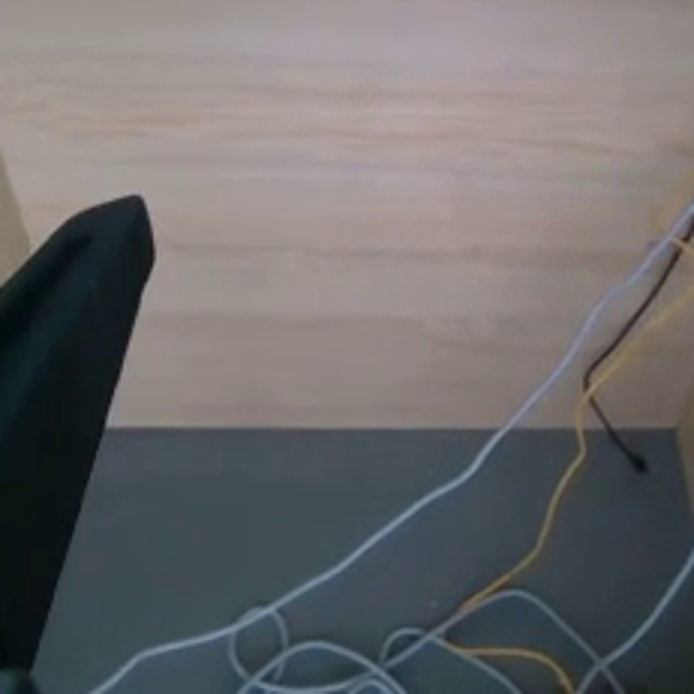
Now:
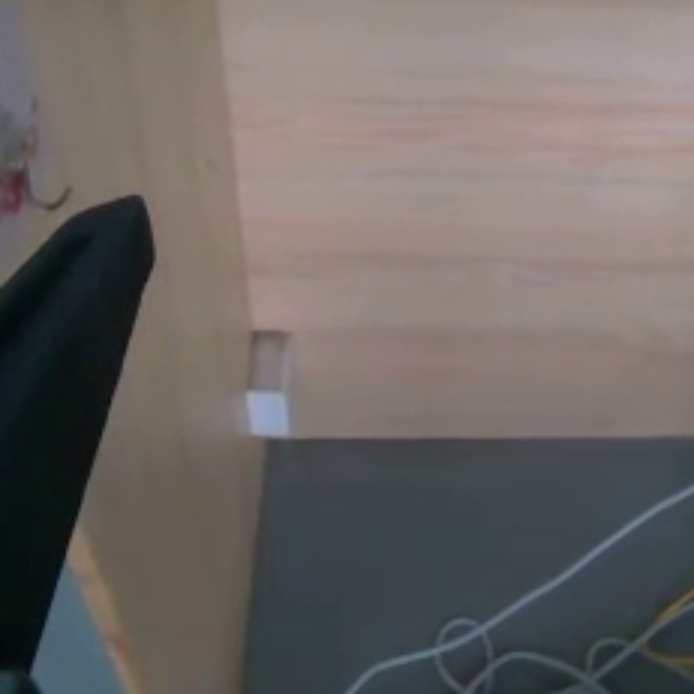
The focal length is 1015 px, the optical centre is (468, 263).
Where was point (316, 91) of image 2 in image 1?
[62, 74]
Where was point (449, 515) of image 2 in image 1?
[263, 502]
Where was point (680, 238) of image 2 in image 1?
[464, 225]
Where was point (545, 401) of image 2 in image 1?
[365, 390]
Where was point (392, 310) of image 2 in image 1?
[189, 296]
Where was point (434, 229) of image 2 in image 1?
[211, 214]
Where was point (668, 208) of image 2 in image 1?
[444, 195]
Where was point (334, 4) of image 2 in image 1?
out of view
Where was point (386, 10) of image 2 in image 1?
out of view
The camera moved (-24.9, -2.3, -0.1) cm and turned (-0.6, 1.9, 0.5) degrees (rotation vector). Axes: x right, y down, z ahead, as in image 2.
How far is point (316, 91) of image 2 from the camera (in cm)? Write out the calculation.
Same point in image 1: (62, 74)
Lens distortion: small
With the camera's turn undone = (62, 74) rotated by (0.6, -1.9, -0.5) degrees = (20, 64)
Parallax in x = 20 - 316 = -296 px
Pixels from centre = 20 - 468 = -448 px
Depth = (focal length * move right - pixels from centre * move ahead) / parallax = (1015 * (-24.9) - (-448) * (-0.1)) / (-296) = (-25273.5 - 44.8) / (-296) = -25318.3 / (-296) = 85.5 cm
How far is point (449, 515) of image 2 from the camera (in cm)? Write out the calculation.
Same point in image 1: (263, 502)
Lens distortion: small
With the camera's turn undone = (263, 502) rotated by (0.6, -1.9, -0.5) degrees = (230, 494)
Parallax in x = 230 - 449 = -219 px
Pixels from centre = 230 - 468 = -238 px
Depth = (focal length * move right - pixels from centre * move ahead) / parallax = (1015 * (-24.9) - (-238) * (-0.1)) / (-219) = (-25273.5 - 23.8) / (-219) = -25297.3 / (-219) = 115.5 cm
